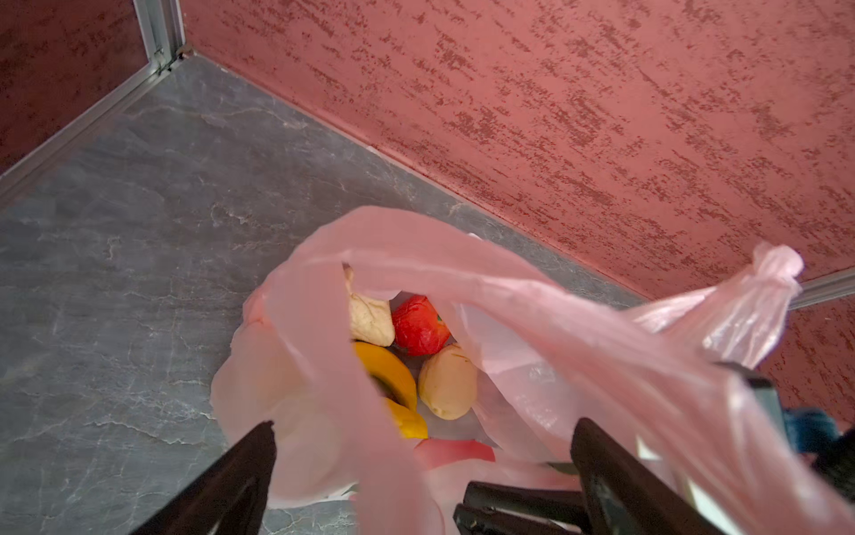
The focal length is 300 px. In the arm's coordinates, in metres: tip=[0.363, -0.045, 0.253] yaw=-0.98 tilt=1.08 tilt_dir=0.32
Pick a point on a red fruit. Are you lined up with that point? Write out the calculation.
Red fruit: at (423, 333)
Where the gripper would land if it went straight down: (303, 457)
Gap right in the image: about 0.093 m
Gap up in the image: about 0.106 m
Image right, in the arm's axes = (cos(yaw), sin(yaw)) = (cos(-0.98), sin(-0.98)) = (0.557, -0.830)
Image up, in the arm's axes = (-sin(yaw), cos(yaw)) = (0.830, 0.557)
Move = gap right * image right + gap up * image up = 0.093 * (0.557, -0.830) + 0.106 * (0.830, 0.557) = (0.140, -0.018) m
Target = tip + move = (0.363, -0.045) + (0.140, -0.018) = (0.503, -0.063) m
Distance to move = sqrt(0.140^2 + (-0.018)^2) = 0.141 m
Lined up (within 0.02 m)? 0.141 >= 0.02, so no
